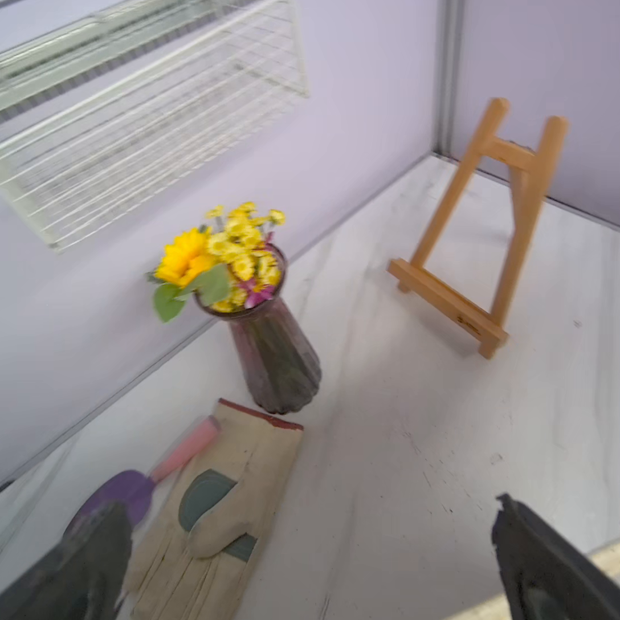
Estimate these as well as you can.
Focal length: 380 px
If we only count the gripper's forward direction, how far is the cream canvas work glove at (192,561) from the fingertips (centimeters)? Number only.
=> 19.6
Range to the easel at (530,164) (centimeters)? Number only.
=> 42.1
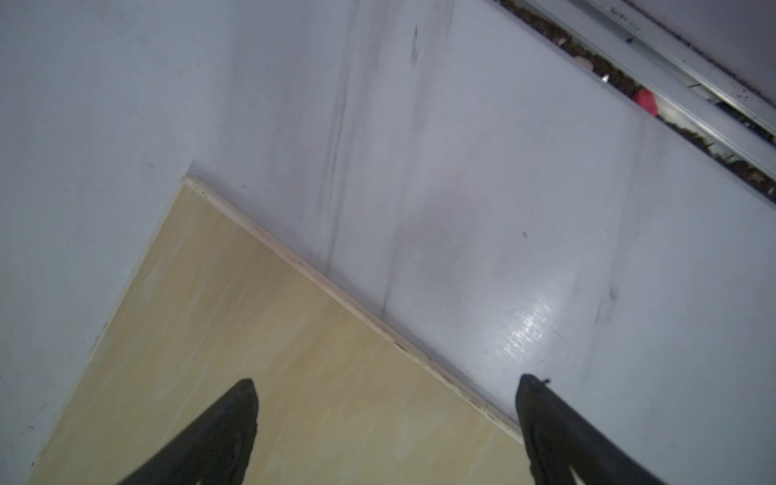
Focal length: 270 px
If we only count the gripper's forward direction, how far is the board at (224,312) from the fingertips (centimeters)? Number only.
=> 5.1
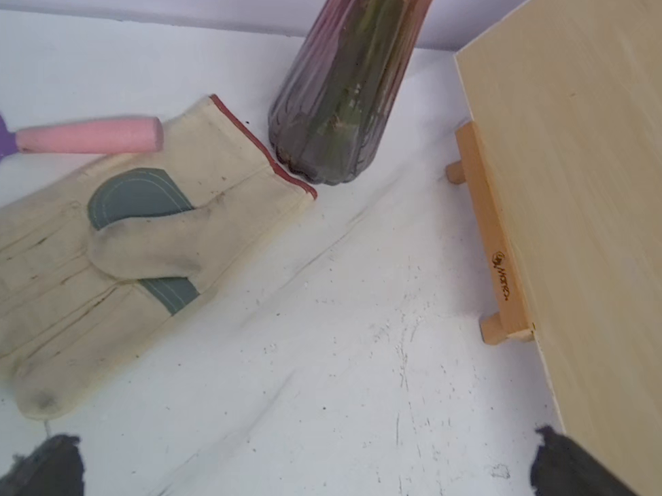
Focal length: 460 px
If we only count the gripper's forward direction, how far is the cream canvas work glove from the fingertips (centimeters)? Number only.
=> 19.9
